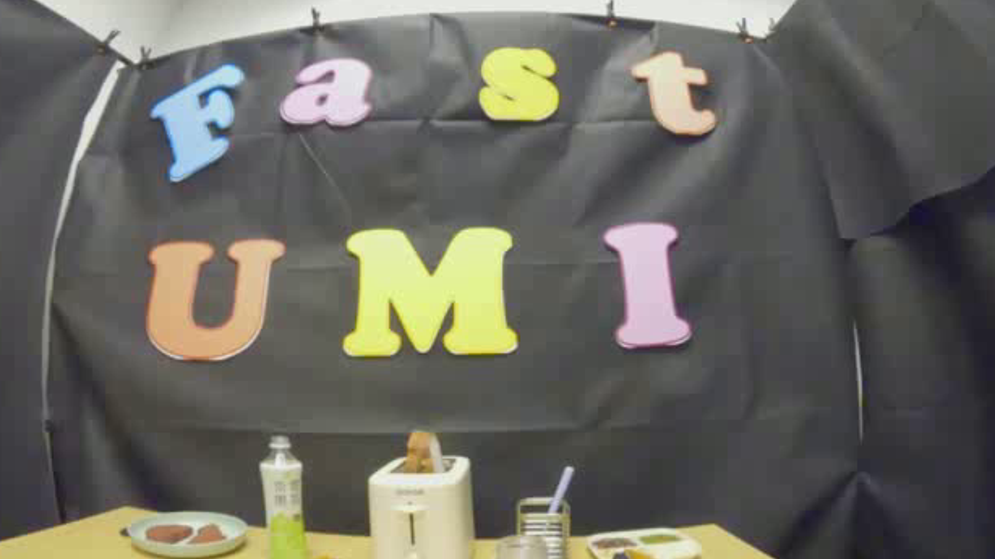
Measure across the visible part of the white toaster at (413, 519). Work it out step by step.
Actual size ≈ 13.4 cm
Edges: (369, 523), (470, 516)
Apparent size = √((470 - 369)² + (523 - 516)²) = 101 px
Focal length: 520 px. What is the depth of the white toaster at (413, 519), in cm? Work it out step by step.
Distance = focal length × actual size / apparent size = 520 × 13.4 / 101 = 69.0 cm
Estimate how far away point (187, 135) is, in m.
1.039
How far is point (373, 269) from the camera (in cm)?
100.2
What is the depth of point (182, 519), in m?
0.760
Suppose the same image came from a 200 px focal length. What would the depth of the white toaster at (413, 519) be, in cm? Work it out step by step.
Distance = focal length × actual size / apparent size = 200 × 13.4 / 101 = 26.5 cm
